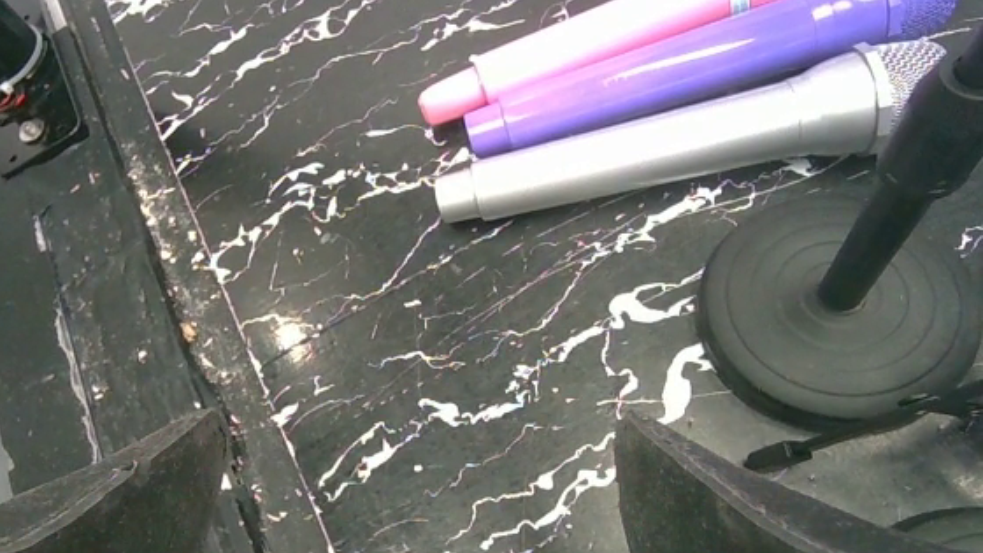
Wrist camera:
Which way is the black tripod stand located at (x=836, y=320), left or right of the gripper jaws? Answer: right
